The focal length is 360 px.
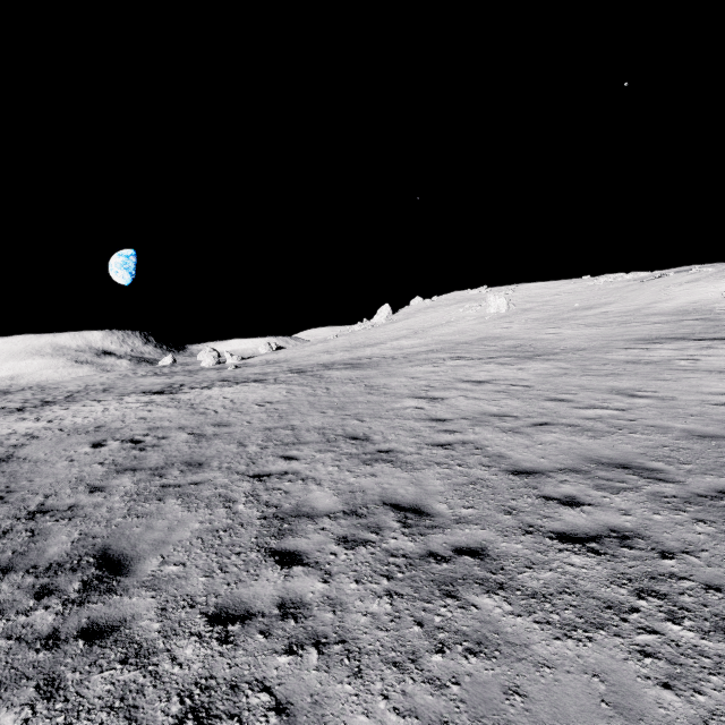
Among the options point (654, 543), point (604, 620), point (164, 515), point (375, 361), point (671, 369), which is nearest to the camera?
point (604, 620)

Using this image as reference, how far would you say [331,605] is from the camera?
3.76 meters

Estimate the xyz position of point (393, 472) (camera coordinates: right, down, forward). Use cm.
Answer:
(62, 218, 717)

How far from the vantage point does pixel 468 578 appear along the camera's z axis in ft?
13.1

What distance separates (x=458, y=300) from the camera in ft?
190

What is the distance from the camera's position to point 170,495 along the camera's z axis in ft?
23.5

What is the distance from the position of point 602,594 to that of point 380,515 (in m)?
2.87

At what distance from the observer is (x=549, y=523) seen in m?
4.89

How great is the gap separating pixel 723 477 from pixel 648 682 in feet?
15.5

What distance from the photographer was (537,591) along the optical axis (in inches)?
145

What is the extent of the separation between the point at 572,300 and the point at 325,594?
146ft

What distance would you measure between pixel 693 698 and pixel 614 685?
48cm

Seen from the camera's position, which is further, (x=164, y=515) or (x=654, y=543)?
(x=164, y=515)

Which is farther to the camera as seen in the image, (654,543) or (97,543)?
(97,543)

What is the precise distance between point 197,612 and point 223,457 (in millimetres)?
5769

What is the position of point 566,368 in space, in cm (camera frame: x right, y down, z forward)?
(899, 27, 1593)

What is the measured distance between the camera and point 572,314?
111ft

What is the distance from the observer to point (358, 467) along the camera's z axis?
7.66 meters

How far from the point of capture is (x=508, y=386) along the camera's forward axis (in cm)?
1388

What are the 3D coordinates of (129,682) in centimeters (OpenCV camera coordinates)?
(-197, 271, 307)

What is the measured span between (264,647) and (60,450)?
40.3 feet

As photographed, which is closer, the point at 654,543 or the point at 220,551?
the point at 654,543

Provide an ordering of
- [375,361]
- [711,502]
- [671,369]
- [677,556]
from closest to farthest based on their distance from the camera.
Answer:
[677,556] < [711,502] < [671,369] < [375,361]
